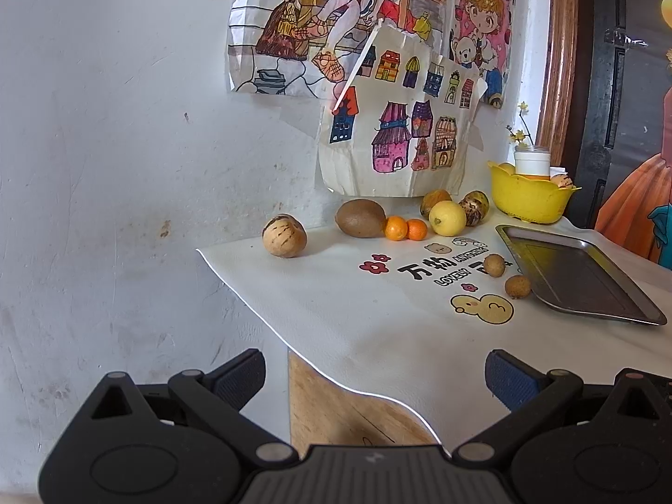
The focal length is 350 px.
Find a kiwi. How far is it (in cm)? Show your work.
Location: (360, 217)
Opposite edges: (335, 218), (385, 218)
Size in pixels = 385 - 335 = 50 px
True size ≈ 6.7 cm
Depth = focal length * true size / size in pixels = 350 * 6.7 / 50 = 46.9 cm
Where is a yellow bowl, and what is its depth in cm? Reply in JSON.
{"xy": [535, 201], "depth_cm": 63.9}
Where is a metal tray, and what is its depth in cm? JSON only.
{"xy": [569, 272], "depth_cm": 45.5}
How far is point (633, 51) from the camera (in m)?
0.638
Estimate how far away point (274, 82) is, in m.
0.346
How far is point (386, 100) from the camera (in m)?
0.465
